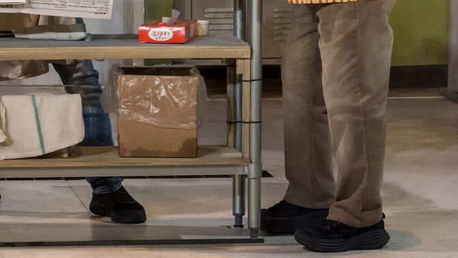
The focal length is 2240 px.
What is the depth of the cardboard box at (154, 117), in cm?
681.6
